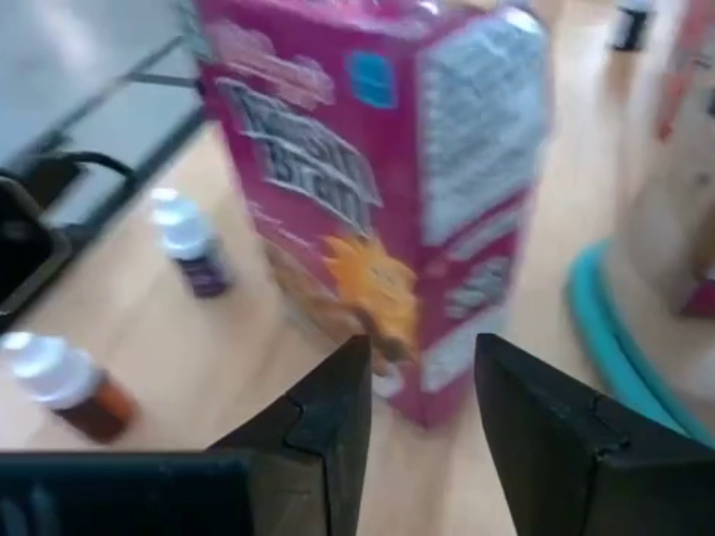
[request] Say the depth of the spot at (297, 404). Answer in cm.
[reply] 7.1 centimetres
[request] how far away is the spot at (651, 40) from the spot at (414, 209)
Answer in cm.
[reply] 31.1 centimetres
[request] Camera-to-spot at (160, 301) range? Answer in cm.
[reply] 20.5 centimetres
